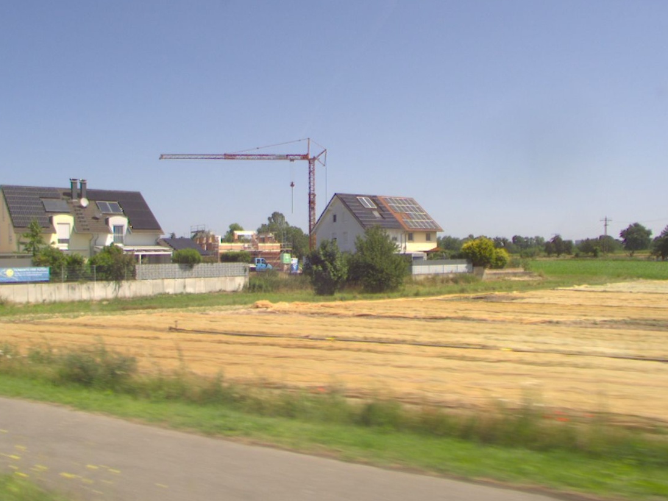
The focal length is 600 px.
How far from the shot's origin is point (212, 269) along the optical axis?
53153 mm

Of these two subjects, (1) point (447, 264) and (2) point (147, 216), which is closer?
(2) point (147, 216)

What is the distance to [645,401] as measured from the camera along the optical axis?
33.4ft

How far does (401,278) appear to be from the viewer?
6014 cm

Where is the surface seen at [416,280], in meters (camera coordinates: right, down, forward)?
(9.34, 3.30, 69.78)

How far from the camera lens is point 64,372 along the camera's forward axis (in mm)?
9845

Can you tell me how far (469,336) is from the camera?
21.8 meters

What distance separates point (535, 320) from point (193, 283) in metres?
32.0

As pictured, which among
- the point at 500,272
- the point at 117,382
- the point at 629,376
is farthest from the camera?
the point at 500,272

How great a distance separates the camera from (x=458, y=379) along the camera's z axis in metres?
12.2

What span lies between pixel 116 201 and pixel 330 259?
85.2 ft

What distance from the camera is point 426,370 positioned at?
45.7 ft

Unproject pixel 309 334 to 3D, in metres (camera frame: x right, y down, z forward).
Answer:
(-0.92, 2.91, 21.34)

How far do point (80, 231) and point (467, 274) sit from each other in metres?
45.9

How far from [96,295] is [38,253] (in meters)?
5.96

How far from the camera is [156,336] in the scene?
20346mm

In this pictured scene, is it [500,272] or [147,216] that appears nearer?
[147,216]

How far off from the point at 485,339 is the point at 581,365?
6.02 meters

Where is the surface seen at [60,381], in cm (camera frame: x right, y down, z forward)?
(-465, 213, 971)

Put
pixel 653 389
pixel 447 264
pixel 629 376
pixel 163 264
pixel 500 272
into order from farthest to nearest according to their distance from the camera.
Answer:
pixel 500 272 → pixel 447 264 → pixel 163 264 → pixel 629 376 → pixel 653 389

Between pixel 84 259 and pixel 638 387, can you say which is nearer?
pixel 638 387

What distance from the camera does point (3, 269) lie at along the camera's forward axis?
139ft

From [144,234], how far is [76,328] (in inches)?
1527
